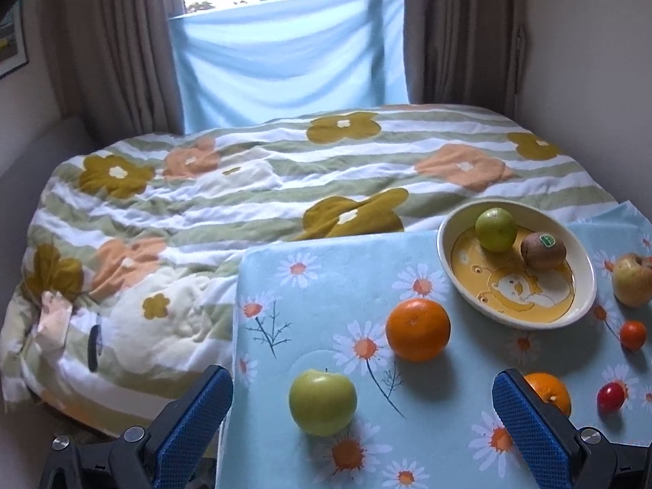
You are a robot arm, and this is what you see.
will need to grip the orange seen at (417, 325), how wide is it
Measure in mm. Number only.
55
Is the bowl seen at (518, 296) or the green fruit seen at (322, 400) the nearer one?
green fruit
